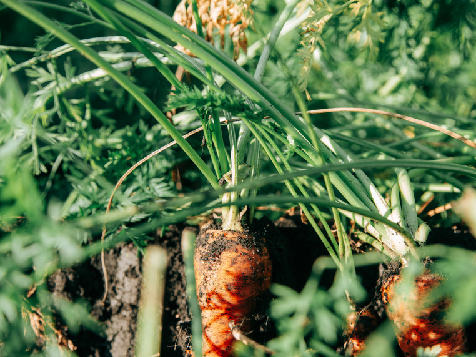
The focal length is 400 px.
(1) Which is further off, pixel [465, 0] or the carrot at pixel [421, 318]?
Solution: Pixel [465, 0] is the more distant one.
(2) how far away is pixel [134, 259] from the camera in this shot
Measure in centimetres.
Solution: The camera is 27.6 cm from pixel [134, 259].
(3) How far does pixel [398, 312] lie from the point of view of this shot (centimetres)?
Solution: That's 22.6 cm.
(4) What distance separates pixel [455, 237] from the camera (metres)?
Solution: Around 0.255 m.
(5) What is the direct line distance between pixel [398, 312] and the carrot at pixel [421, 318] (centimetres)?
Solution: The distance is about 1.3 cm.
